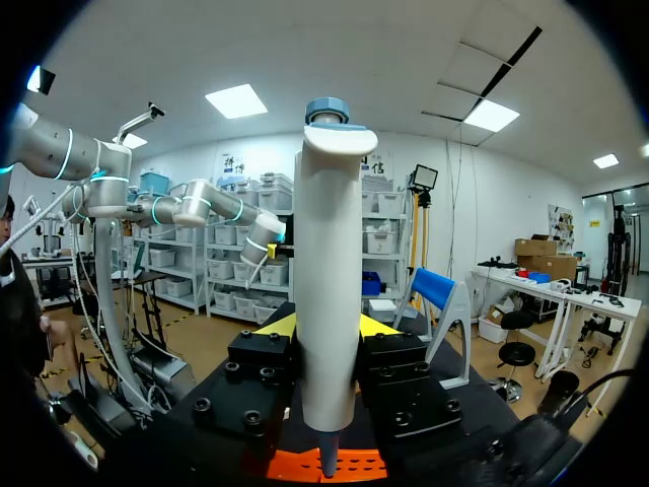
Which sits closer to the camera, the pipette at (330,253) or point (262,166), in this frame?
Answer: the pipette at (330,253)
Which is the closer of the two, point (437,250) or point (386,112)?
Answer: point (386,112)
Compute the depth of point (158,167) in camera coordinates. Use feet.
Answer: 10.0 feet
am i right that point (512,212) is further from camera than point (370,286)
Answer: yes
If you measured straight from the pipette at (330,253) to point (496,270) with a ruler, what would you get? Use feet.
Answer: 8.6 feet
Where along the depth axis is point (496,270), counting from the camera? Use feet.
Answer: 6.1 feet
